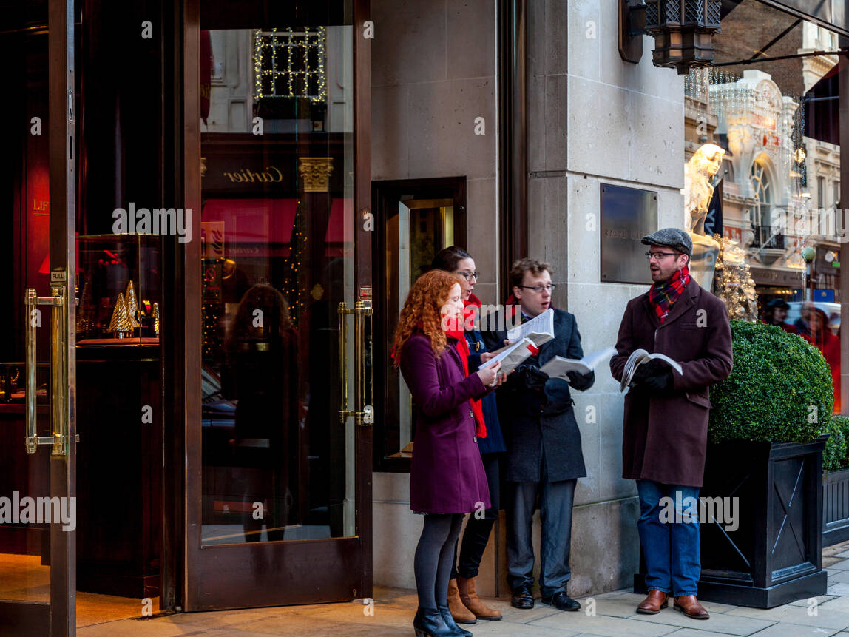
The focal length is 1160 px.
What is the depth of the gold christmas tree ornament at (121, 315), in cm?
728.1
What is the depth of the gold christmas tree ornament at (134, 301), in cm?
721.9
